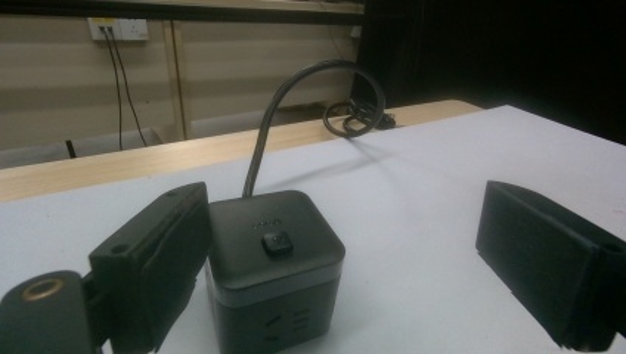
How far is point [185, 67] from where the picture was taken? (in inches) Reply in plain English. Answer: The camera is separated from point [185, 67] by 50.6 inches.
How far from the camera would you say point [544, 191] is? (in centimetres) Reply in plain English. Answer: The distance from the camera to point [544, 191] is 32.9 centimetres.
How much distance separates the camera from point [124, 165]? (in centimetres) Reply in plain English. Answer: From the viewpoint of this photo, point [124, 165] is 33.0 centimetres away.
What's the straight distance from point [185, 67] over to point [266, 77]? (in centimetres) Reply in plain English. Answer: Taking depth into account, point [185, 67] and point [266, 77] are 37.5 centimetres apart.
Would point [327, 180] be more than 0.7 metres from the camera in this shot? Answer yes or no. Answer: no
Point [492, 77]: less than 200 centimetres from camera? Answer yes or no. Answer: yes
